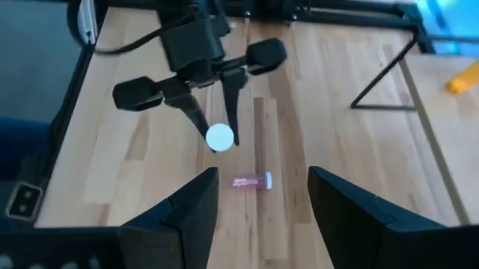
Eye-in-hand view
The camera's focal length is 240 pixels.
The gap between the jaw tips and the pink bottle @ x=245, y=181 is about 28.7 cm.
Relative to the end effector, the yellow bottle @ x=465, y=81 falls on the right.
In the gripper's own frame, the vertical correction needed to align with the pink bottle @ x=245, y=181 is 15.2 cm down.
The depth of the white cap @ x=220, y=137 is 21.7 cm.
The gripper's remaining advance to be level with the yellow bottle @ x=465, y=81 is 22.5 cm.
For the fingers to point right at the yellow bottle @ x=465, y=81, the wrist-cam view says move up.
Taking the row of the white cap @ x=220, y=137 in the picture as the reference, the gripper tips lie below it.
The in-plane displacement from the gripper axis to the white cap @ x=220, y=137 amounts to 3.2 cm left and 2.3 cm down.
